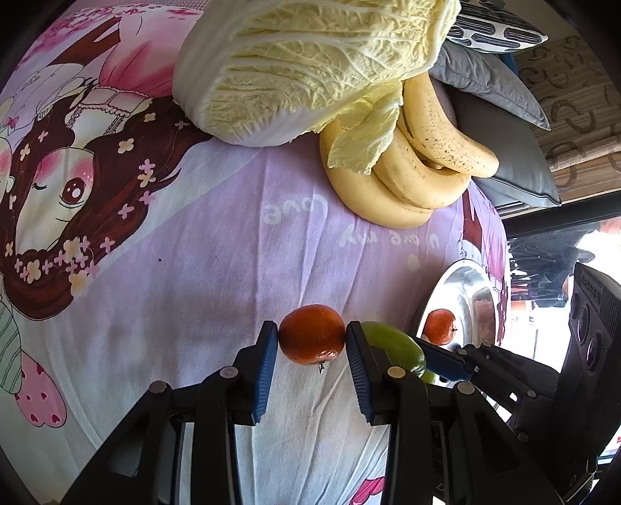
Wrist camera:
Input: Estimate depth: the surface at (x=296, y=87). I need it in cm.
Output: 8 cm
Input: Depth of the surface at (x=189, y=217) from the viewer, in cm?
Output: 14 cm
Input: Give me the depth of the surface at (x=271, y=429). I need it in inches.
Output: 6 in
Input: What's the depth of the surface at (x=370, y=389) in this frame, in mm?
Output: 75 mm
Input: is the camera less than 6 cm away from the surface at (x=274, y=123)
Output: No
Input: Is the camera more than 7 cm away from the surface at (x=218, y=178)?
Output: Yes
